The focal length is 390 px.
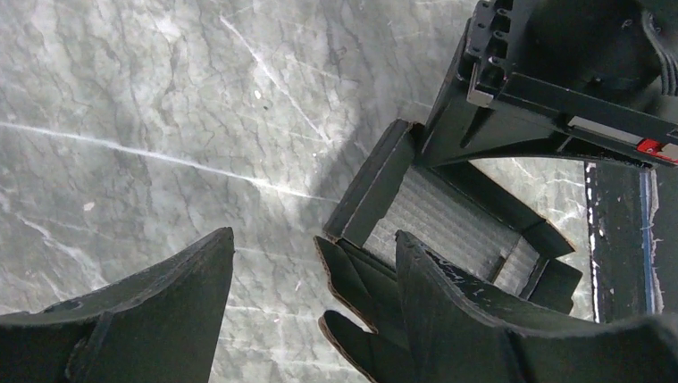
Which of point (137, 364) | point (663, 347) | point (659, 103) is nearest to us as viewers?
point (663, 347)

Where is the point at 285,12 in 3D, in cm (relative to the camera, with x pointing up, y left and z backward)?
(10.6, 3.2, -22.5)

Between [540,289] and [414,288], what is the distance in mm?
225

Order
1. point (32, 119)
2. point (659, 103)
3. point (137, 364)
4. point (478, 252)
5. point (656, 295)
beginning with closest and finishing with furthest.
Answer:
point (137, 364) < point (659, 103) < point (32, 119) < point (478, 252) < point (656, 295)

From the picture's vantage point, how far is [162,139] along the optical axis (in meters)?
0.21

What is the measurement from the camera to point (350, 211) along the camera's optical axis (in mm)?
217

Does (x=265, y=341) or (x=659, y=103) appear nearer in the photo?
(x=659, y=103)

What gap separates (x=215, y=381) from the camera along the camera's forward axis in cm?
22.4

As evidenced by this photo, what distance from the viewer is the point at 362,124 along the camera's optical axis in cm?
24.6

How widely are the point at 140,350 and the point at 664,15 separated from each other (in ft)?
0.58

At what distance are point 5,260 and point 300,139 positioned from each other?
0.537 ft

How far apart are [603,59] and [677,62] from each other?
0.98 inches

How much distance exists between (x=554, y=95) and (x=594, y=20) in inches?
1.11

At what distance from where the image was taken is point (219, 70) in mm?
215

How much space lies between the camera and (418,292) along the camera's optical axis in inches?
4.28

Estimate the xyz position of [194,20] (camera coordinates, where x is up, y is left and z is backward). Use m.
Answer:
(0.094, 0.080, -0.209)

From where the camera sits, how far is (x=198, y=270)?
0.11m

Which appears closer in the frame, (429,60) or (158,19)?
(158,19)

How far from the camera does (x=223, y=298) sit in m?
0.13

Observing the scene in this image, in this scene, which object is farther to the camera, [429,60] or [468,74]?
[429,60]

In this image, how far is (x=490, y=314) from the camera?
0.07m

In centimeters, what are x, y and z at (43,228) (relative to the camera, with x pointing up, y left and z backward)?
(-1.9, 15.0, -19.1)

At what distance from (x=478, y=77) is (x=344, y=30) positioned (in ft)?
0.36
